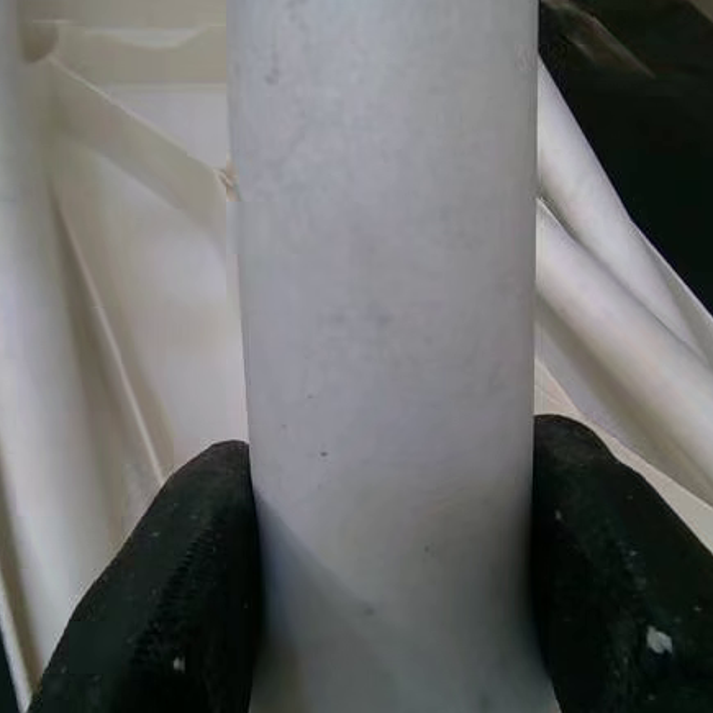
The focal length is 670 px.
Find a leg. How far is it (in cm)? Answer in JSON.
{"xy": [381, 354], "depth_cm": 6.7}
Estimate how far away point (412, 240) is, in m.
0.066
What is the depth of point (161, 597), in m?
0.062
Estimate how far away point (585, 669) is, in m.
0.066
